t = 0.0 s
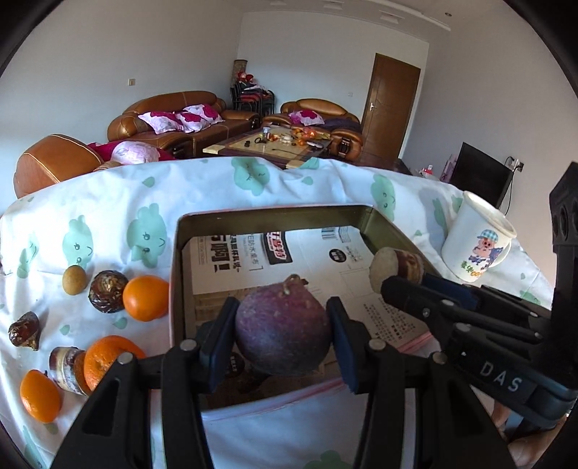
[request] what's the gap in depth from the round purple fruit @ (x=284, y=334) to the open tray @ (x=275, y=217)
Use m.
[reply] 0.12 m
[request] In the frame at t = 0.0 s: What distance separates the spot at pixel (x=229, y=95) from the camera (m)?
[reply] 3.47 m
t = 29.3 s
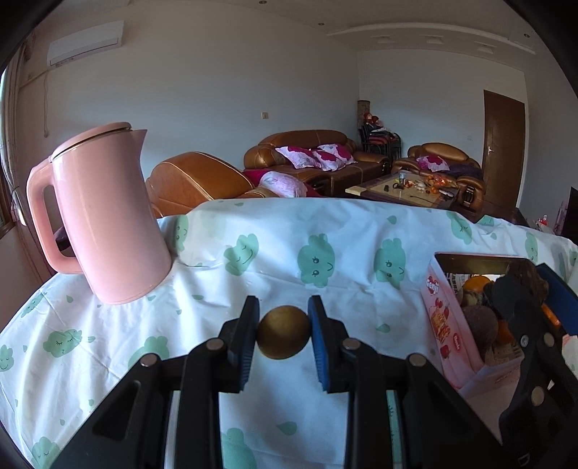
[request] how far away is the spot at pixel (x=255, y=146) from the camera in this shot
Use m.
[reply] 2.51 m
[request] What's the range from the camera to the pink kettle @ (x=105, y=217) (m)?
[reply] 0.19 m
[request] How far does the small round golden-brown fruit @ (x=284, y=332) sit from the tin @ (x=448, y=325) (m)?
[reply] 0.15 m
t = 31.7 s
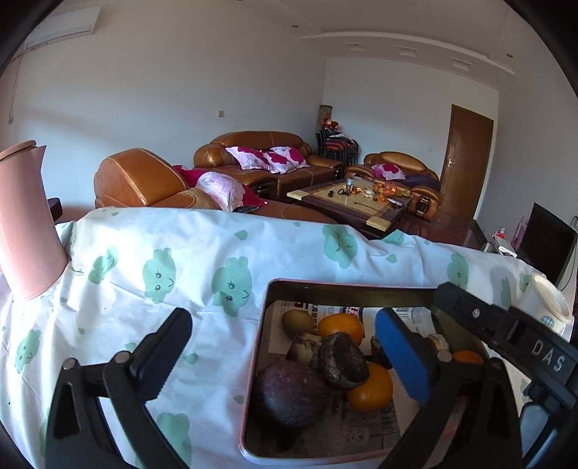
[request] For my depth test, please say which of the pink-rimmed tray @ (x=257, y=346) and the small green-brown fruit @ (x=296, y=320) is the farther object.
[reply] The small green-brown fruit
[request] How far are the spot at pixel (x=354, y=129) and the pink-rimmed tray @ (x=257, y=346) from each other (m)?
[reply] 4.60 m
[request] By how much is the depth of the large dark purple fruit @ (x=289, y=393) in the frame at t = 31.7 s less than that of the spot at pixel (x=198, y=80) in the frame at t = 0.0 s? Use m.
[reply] 2.49 m
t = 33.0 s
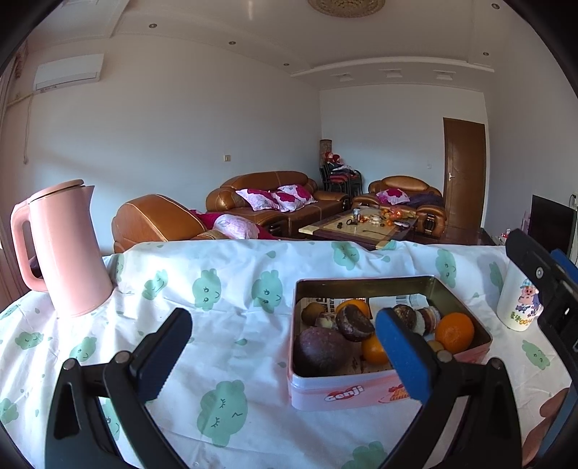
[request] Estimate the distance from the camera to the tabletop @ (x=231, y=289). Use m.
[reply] 0.31 m
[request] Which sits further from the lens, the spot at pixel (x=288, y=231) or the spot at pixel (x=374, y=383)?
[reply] The spot at pixel (x=288, y=231)
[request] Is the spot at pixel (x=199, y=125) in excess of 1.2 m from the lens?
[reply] Yep
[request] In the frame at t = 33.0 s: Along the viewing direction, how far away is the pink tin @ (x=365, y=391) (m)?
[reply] 0.14 m
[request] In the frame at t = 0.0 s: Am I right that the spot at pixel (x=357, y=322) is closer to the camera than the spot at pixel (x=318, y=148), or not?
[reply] Yep
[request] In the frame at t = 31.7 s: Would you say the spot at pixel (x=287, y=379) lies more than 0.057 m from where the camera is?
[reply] Yep
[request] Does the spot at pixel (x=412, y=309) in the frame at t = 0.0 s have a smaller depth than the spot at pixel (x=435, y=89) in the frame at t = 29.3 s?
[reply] Yep
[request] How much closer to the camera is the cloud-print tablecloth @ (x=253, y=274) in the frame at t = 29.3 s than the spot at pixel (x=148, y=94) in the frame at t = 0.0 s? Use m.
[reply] 1.63 m
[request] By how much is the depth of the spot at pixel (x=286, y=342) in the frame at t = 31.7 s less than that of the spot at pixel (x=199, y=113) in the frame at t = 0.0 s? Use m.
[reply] 2.11 m
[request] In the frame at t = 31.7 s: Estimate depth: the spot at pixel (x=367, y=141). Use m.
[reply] 3.73 m
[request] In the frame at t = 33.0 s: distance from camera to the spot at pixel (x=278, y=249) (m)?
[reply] 0.33 m
